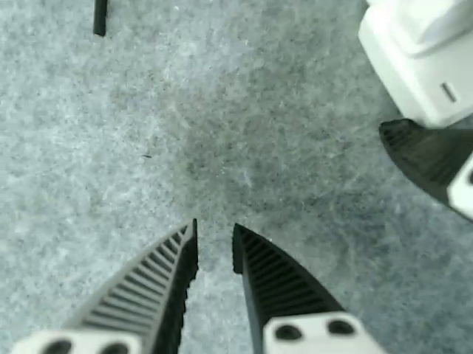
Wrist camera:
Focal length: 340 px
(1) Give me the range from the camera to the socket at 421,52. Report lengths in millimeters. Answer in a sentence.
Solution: The socket at 421,52 has a depth from the camera of 100 mm.
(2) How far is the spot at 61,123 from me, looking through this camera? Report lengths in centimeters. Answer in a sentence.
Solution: Along the camera's viewing axis, the spot at 61,123 is 14.1 cm out.
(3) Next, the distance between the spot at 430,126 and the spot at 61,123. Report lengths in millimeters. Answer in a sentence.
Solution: A string stretched from the spot at 430,126 to the spot at 61,123 would measure 138 mm.
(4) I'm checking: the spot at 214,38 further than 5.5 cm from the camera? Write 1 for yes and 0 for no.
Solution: 1
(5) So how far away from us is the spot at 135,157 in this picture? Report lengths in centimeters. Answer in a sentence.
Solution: Looking through the camera, the spot at 135,157 is about 13.7 cm away.
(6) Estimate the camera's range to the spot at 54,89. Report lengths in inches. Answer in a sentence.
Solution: Looking through the camera, the spot at 54,89 is about 5.5 in away.
